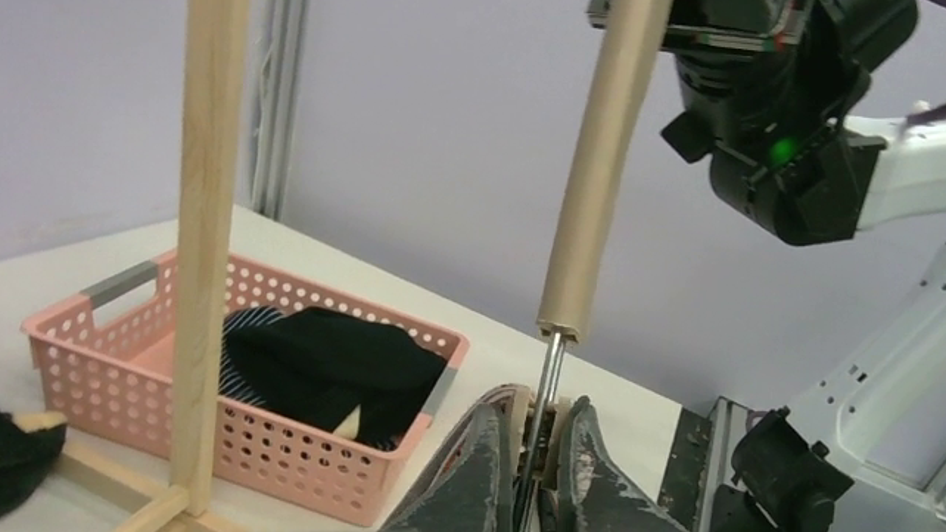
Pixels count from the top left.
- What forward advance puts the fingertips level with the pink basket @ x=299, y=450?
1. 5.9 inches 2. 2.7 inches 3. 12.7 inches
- 1
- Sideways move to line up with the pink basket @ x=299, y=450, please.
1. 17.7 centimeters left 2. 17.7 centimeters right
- 1
